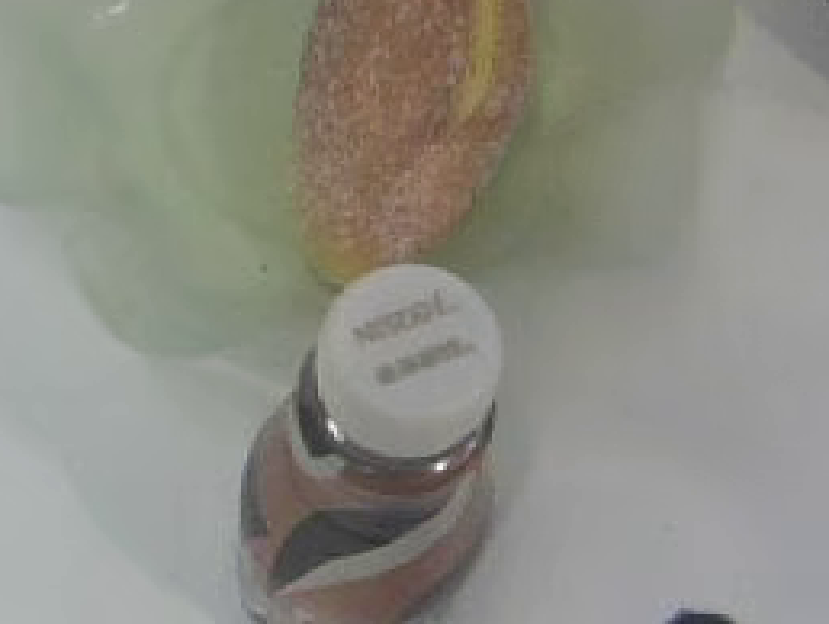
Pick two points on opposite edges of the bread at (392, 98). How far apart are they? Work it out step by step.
Real size ≈ 6.0 cm
Endpoints: (297, 98), (525, 98)
Apparent size = 525 - 297 = 228 px
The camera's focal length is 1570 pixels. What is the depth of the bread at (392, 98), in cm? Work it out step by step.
Distance from the camera = focal length · real size / apparent size = 1570 · 6.0 / 228 = 41.3 cm
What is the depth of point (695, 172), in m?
0.410
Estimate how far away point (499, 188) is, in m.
0.456
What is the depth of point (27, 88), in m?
0.437
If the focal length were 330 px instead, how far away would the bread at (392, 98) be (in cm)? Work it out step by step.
Distance from the camera = focal length · real size / apparent size = 330 · 6.0 / 228 = 8.7 cm
